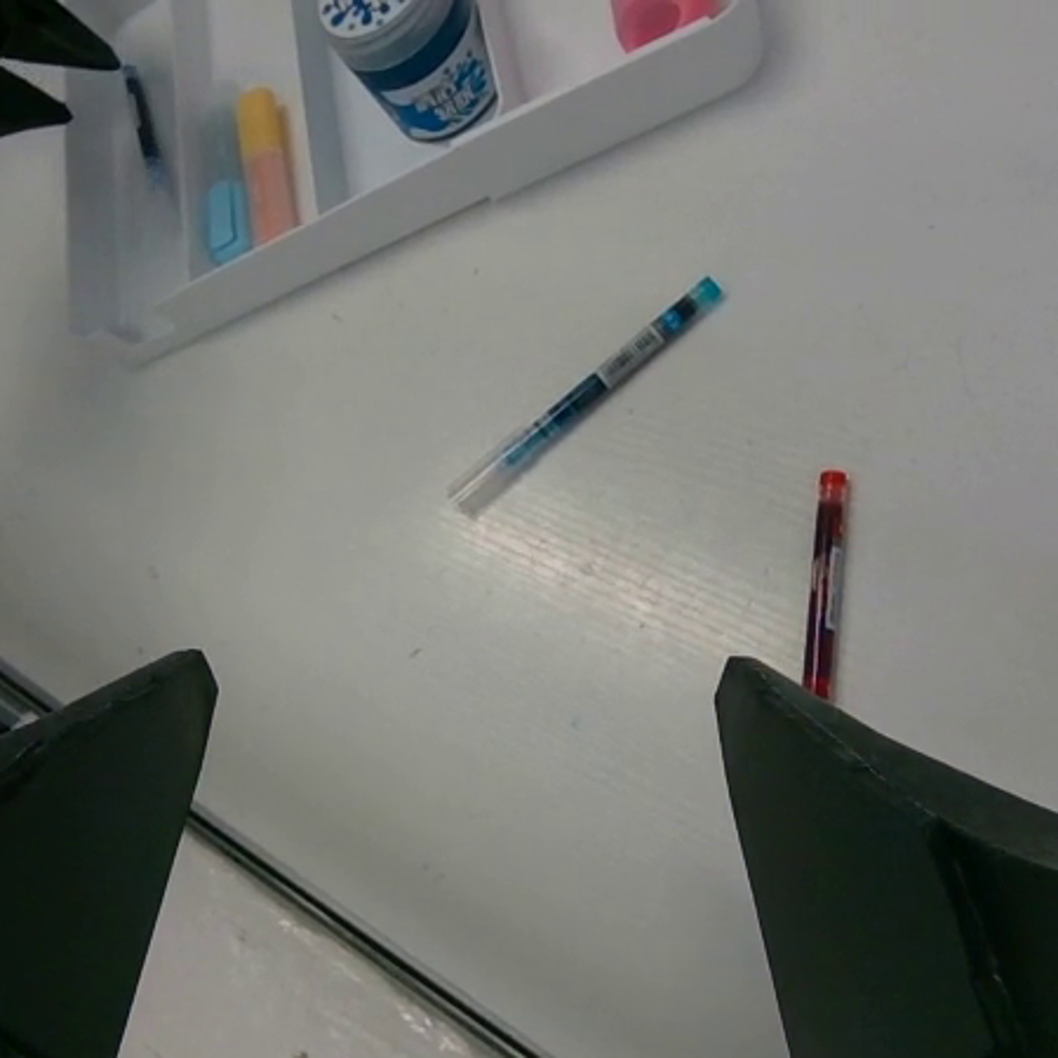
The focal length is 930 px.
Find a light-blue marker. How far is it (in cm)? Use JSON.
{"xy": [518, 452], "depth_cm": 39.5}
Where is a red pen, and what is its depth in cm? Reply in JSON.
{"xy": [828, 565], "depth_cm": 32.8}
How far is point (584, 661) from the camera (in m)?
0.364
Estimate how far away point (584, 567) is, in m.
0.373
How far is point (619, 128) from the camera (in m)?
0.401
